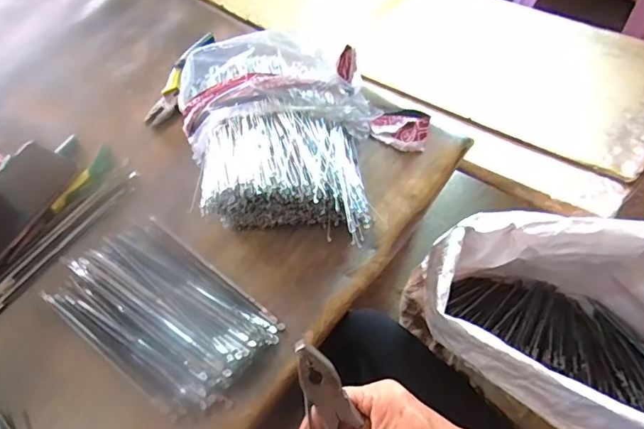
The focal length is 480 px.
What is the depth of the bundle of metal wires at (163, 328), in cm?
44.9
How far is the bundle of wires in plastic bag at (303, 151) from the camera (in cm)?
50.3
